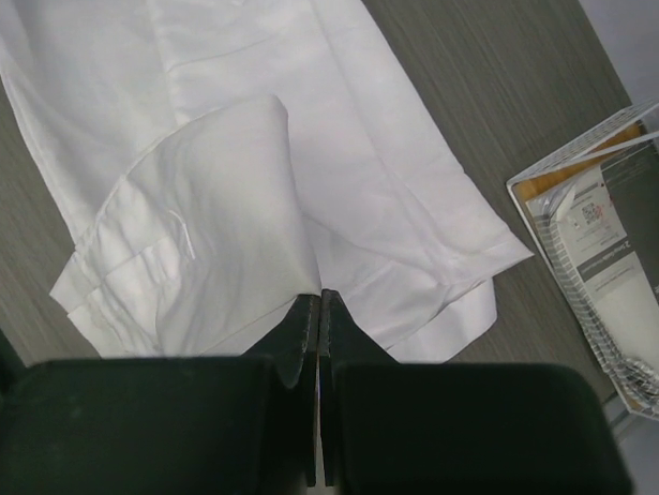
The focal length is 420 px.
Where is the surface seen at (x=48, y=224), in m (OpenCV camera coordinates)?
(-0.240, -0.020, 0.354)

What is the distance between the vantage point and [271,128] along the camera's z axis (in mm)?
196

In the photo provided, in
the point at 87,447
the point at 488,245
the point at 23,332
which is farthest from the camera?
the point at 488,245

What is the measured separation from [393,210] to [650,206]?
1.022 feet

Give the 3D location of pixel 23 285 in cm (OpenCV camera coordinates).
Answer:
(-25.6, 3.2, 34.7)

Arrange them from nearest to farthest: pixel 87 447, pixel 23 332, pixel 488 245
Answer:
pixel 87 447 → pixel 23 332 → pixel 488 245

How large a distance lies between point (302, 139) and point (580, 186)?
30.3 centimetres

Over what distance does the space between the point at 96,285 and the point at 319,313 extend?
0.26m

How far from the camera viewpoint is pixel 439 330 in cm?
43.0

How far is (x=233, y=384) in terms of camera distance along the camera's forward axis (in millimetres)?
34

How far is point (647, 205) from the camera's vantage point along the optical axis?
479 millimetres

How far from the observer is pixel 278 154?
0.624ft

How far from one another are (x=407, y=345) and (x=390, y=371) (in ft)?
1.32

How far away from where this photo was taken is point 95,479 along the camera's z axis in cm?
2.9

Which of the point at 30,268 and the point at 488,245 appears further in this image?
the point at 488,245

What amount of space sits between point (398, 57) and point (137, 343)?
372 mm

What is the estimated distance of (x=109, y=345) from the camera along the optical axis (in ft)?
1.05

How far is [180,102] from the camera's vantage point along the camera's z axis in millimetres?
379

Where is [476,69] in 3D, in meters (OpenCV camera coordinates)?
(0.163, -0.198, 0.463)

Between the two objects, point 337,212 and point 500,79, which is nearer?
point 337,212

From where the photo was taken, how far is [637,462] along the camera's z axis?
0.47 meters

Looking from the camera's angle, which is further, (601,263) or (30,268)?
(601,263)

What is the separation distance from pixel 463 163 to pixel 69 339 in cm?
41.4
